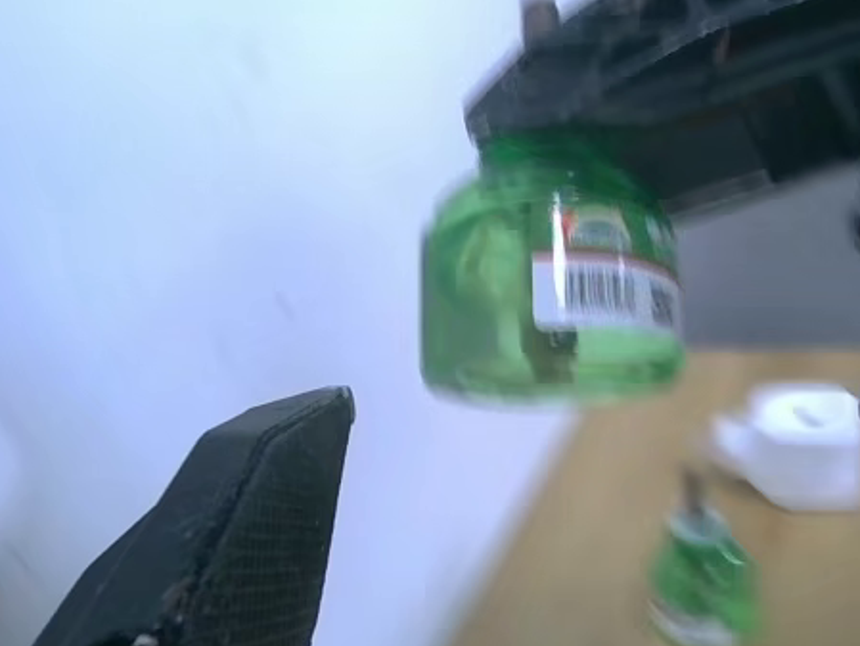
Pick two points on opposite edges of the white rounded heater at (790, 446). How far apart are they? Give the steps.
Real span ≈ 6.7 cm
Edge pixels: (790, 382), (790, 510)
Apparent span = 510 − 382 = 128 px
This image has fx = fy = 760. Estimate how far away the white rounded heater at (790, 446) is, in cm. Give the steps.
Depth = focal length × real span / apparent span = 760 × 6.7 / 128 = 39.8 cm
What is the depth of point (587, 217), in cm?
11.3
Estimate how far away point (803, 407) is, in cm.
38.8
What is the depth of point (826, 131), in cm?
12.5
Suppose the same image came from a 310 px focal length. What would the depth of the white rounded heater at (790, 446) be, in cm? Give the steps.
Depth = focal length × real span / apparent span = 310 × 6.7 / 128 = 16.2 cm
